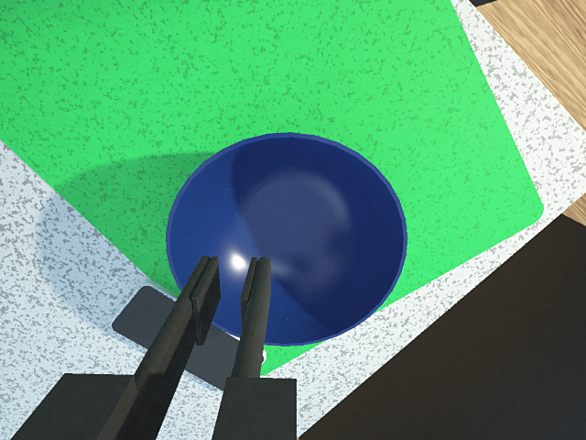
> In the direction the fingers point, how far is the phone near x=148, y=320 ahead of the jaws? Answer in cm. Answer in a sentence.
Depth-wise, along the approach, the phone near x=148, y=320 lies in front of the fingers by 16.5 cm.
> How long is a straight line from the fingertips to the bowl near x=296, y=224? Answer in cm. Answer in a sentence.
From the end effector fingertips to the bowl near x=296, y=224 it is 17.8 cm.
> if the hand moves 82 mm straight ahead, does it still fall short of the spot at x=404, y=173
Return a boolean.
True
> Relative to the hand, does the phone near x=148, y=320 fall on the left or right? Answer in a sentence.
In this image, the phone near x=148, y=320 sits on the gripper's left.
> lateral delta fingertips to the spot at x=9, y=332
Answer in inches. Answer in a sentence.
The side-to-side move that centers the gripper on the spot at x=9, y=332 is 11.1 in left.
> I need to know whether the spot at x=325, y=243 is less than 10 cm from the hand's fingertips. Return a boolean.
False
